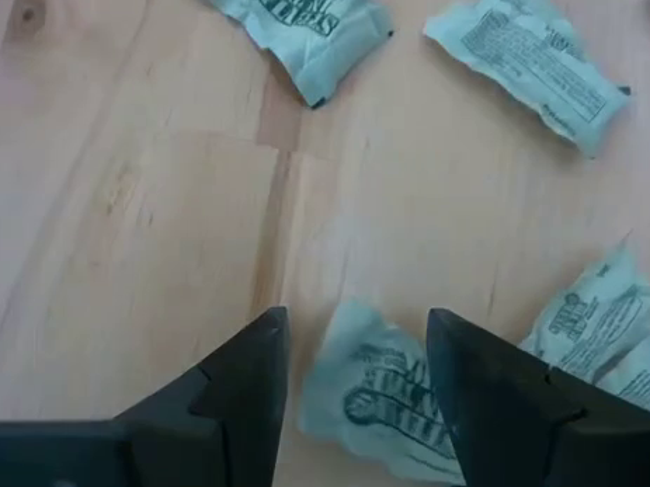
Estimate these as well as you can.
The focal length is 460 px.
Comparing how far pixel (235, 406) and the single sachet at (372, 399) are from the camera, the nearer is pixel (235, 406).
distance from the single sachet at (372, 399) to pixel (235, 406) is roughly 52 millimetres
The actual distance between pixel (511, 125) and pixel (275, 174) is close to 67 millimetres.
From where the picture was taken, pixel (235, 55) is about 117 millimetres away.
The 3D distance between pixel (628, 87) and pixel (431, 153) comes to 65 millimetres.
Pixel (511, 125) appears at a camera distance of 127 millimetres.
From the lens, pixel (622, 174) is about 131 millimetres away.
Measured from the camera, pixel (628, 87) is 133 millimetres away.
